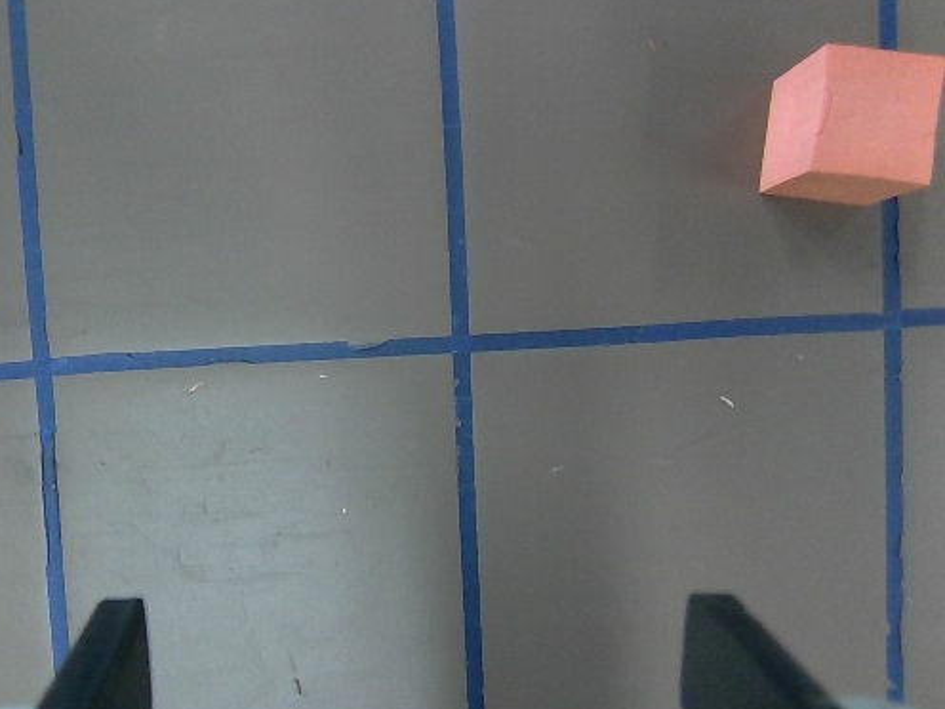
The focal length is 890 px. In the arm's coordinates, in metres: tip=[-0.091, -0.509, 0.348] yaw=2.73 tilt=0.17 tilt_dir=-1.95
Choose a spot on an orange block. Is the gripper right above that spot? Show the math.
Orange block: at (854, 115)
Where the gripper would land: (390, 444)
Offset right in the picture ~ 0.226 m
Offset up in the picture ~ 0.163 m
Picture right, in the arm's axes = (cos(yaw), sin(yaw)) = (cos(2.73), sin(2.73)) = (-0.916, 0.400)
Picture up, in the arm's axes = (-sin(yaw), cos(yaw)) = (-0.400, -0.916)
Move = offset right * picture right + offset up * picture up = 0.226 * (-0.916, 0.400) + 0.163 * (-0.400, -0.916) = (-0.272, -0.059) m
New position = tip + move = (-0.091, -0.509) + (-0.272, -0.059) = (-0.363, -0.568) m
Length of the move = sqrt((-0.272)**2 + (-0.059)**2) = 0.278 m
Lined up (within 0.02 m)? 0.278 >= 0.02, so no
